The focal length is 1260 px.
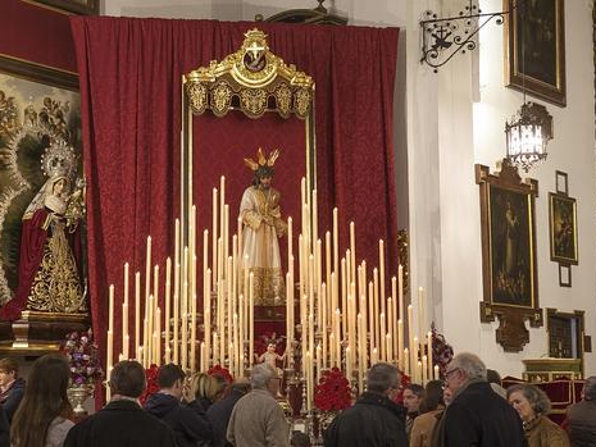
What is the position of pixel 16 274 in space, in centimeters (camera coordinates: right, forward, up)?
(-357, 1589, -65)

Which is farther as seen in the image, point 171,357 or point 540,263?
point 540,263

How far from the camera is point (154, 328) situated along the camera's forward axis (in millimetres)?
14100

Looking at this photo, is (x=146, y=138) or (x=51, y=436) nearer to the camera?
(x=51, y=436)

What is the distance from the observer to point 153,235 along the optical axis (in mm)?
16405

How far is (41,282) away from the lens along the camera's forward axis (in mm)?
15656

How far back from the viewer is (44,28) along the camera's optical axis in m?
16.7

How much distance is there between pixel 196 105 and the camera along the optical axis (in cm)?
1648

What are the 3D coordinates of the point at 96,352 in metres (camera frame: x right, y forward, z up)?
(-2.35, 14.66, -1.51)

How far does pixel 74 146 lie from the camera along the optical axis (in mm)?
16951

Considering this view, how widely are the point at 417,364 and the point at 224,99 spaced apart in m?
4.59

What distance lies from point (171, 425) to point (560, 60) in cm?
1534

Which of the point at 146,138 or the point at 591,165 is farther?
the point at 591,165

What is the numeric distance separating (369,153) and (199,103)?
8.01 ft

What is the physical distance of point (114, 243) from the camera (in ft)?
53.0

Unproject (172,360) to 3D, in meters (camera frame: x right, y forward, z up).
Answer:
(-1.38, 13.79, -1.50)

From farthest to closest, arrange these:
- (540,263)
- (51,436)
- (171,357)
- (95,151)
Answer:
(540,263)
(95,151)
(171,357)
(51,436)

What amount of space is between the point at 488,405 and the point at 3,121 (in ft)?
33.0

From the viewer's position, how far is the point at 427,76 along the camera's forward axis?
1787 centimetres

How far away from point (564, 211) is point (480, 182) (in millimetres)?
3251

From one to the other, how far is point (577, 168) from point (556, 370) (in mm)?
4061

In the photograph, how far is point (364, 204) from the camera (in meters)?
17.0

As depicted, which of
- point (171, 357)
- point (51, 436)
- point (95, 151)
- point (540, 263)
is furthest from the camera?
point (540, 263)
